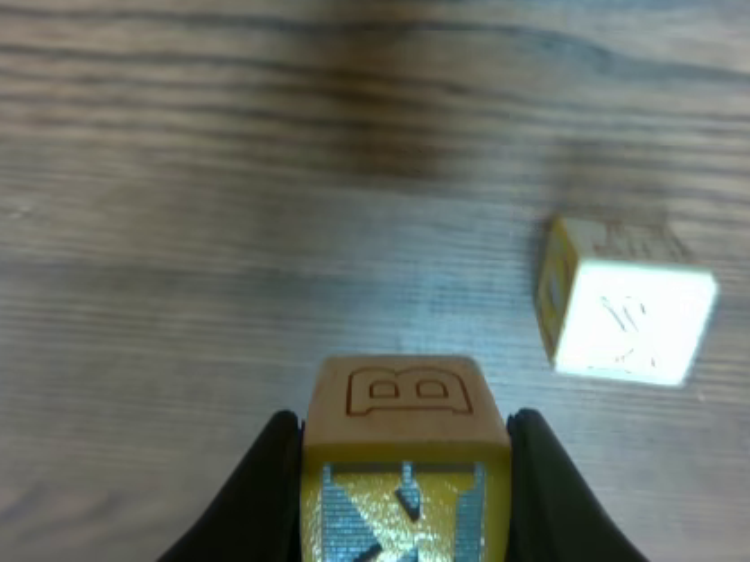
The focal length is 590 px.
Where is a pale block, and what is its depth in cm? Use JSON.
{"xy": [628, 293], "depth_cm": 12.6}
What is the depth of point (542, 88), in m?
0.14
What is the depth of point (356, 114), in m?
0.15
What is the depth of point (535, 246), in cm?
15.6
